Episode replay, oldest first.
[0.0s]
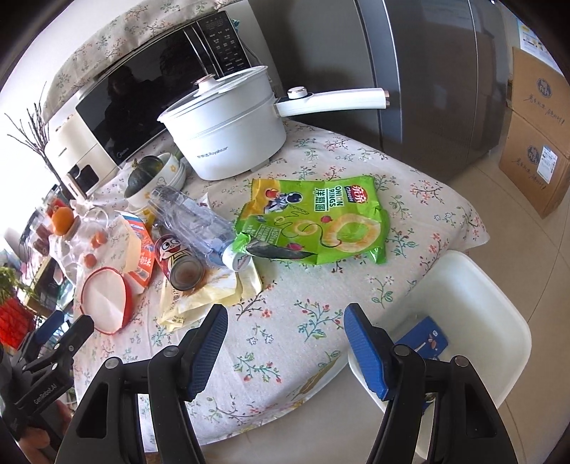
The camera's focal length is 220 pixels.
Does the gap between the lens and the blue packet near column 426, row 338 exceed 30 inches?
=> no
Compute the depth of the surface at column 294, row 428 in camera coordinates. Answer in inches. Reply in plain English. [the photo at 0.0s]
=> That's 15.1 inches.
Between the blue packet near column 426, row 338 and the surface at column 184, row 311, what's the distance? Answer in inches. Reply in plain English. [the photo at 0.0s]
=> About 17.9 inches apart.
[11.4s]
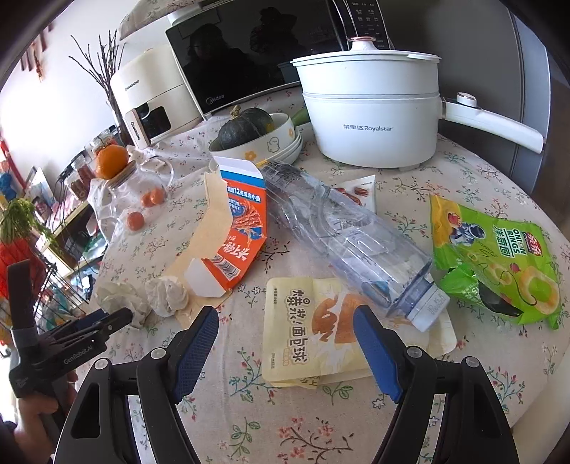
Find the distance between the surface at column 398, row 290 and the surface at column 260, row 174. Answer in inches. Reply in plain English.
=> The distance is about 5.8 inches.
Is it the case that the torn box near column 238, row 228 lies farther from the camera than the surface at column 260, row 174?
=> yes
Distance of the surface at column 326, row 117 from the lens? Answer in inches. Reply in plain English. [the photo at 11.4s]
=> Somewhere near 10.3 inches.
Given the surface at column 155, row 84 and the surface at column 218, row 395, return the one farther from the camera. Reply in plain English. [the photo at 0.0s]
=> I think the surface at column 155, row 84.
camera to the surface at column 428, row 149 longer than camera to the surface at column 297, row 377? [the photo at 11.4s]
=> yes
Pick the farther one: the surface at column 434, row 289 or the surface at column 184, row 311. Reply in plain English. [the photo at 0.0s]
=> The surface at column 434, row 289 is the farther one.
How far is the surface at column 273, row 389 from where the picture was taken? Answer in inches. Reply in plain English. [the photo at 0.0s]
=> The camera is 7.3 inches from the surface at column 273, row 389.
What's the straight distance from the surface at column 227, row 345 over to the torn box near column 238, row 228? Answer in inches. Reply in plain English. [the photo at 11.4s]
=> The distance is about 5.1 inches.
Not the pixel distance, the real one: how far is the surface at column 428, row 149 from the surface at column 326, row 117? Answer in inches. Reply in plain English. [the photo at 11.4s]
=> Straight line: 6.3 inches.
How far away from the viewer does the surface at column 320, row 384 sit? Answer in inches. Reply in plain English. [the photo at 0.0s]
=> 11.2 inches.
